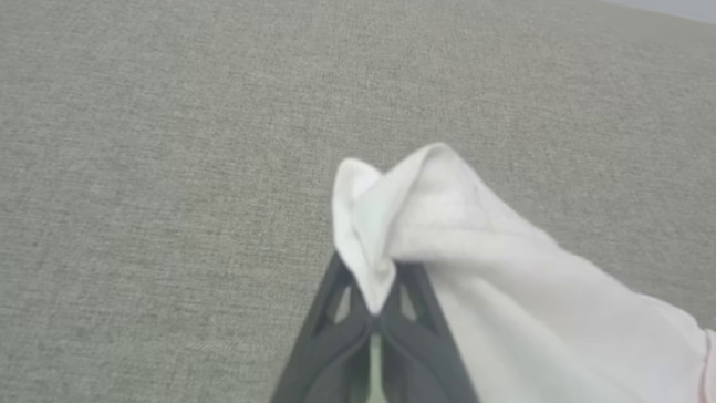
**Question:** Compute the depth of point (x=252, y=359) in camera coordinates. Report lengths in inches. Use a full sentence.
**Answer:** From the viewpoint of this photo, point (x=252, y=359) is 6.4 in away.

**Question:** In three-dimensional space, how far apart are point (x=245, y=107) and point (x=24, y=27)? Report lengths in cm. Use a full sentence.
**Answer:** The actual distance between point (x=245, y=107) and point (x=24, y=27) is close to 12.0 cm.

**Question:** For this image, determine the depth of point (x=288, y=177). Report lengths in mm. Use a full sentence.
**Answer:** Measured from the camera, point (x=288, y=177) is 211 mm away.

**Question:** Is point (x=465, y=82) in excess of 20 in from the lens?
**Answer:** No

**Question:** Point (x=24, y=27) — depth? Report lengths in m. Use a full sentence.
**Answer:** Point (x=24, y=27) is at a depth of 0.265 m.

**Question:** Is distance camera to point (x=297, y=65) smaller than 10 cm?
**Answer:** No

